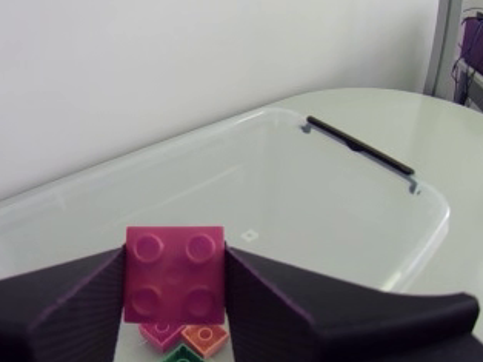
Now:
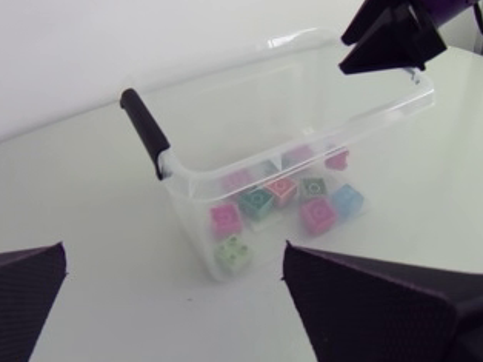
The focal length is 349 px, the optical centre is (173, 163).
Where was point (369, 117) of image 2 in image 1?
hidden
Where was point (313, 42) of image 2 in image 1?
[256, 127]
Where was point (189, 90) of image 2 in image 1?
[77, 230]
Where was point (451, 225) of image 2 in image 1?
hidden
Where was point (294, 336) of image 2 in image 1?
out of view
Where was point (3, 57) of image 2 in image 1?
out of view
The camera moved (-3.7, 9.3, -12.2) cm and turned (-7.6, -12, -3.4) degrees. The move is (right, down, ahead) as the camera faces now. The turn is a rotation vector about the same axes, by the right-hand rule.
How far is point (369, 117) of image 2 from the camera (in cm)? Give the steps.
Same point in image 1: hidden, so can't triangulate
Depth ≈ 24.5 cm
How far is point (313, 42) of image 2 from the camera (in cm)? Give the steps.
Same point in image 1: (256, 127)
Lens distortion: too large to triangulate
Depth ≈ 39.9 cm
